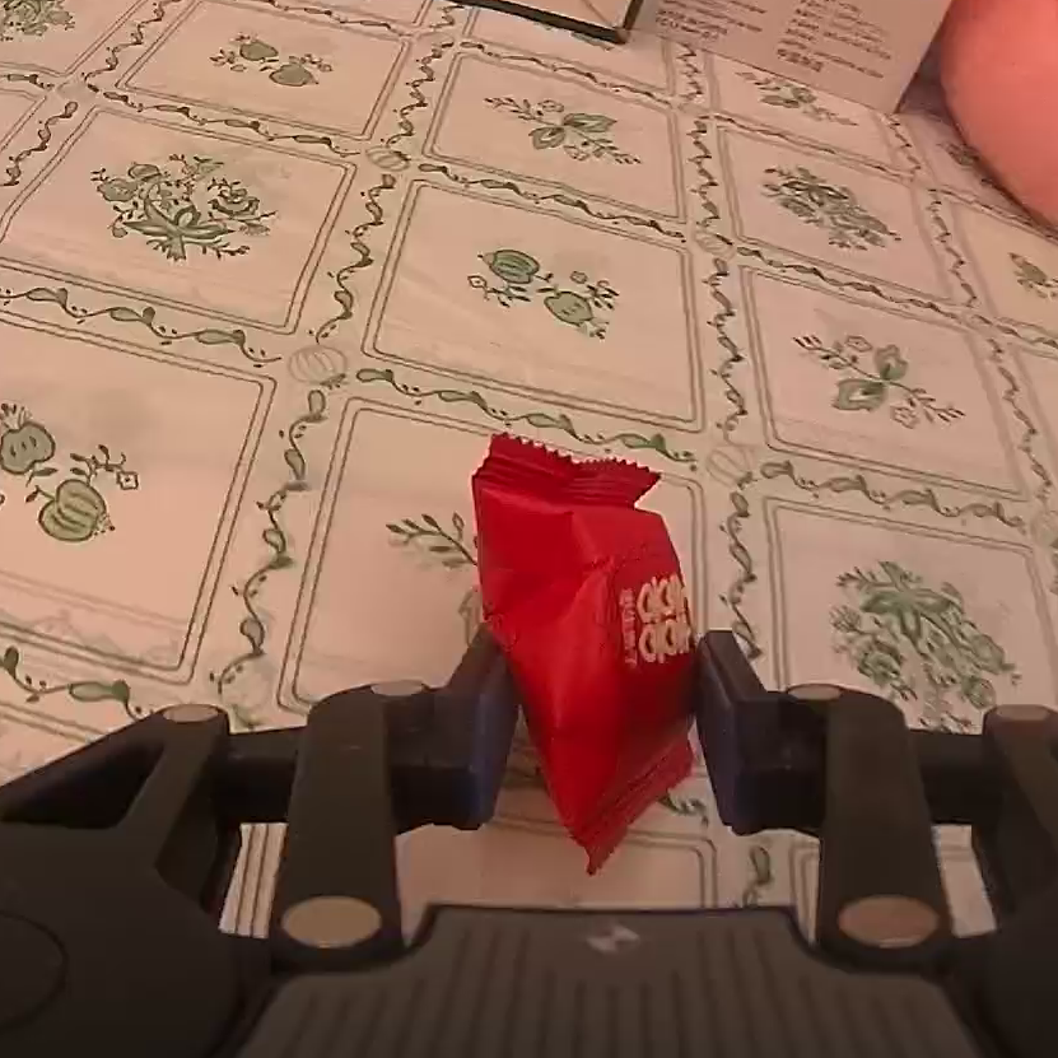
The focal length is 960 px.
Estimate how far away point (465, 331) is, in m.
0.24
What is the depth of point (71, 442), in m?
0.18
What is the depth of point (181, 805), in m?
0.07
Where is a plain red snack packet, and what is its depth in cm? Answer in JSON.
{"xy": [591, 632], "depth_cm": 13.3}
